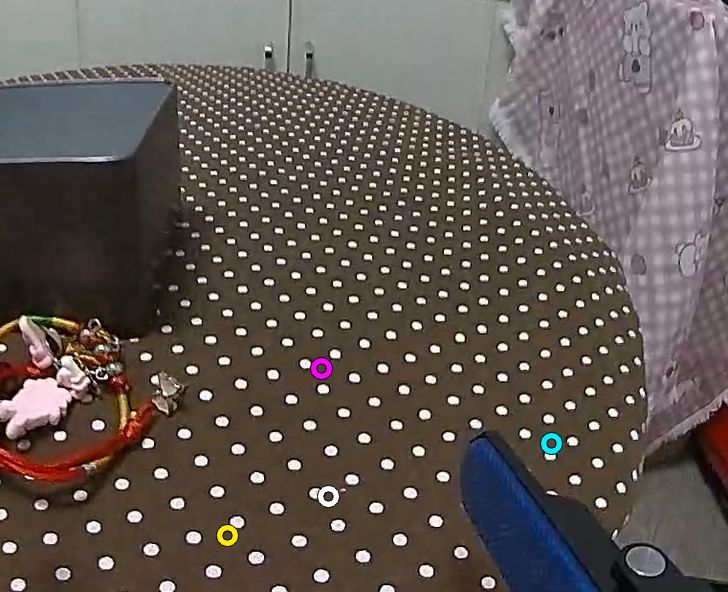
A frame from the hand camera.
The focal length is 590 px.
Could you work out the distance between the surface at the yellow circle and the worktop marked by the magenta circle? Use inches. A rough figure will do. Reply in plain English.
3 inches or so.
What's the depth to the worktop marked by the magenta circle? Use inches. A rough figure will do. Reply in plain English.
Roughly 8 inches from the viewpoint.
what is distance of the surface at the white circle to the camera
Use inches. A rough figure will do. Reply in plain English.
6 inches or so.
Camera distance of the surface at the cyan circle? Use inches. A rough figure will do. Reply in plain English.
Somewhere near 7 inches.
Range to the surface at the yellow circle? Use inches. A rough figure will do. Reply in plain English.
It's roughly 6 inches from the lens.
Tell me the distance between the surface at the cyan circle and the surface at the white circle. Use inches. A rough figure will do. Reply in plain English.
Approximately 3 inches.
